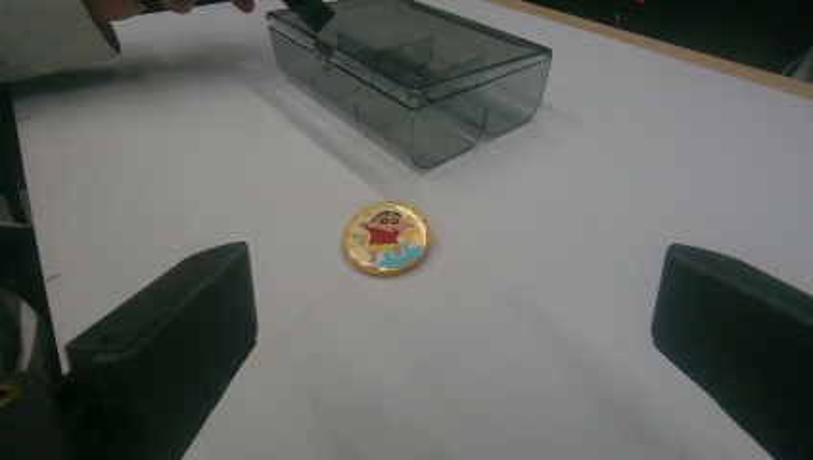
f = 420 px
How broad is the round yellow glittery badge? Reply in plain English. -> About 4.2 cm across.
what depth is the lid located at (422, 52) at
Reply in plain English. -> Somewhere near 36.1 cm.
What's the z-distance of the round yellow glittery badge from the camera? Reply in plain English. -> Somewhere near 20.7 cm.
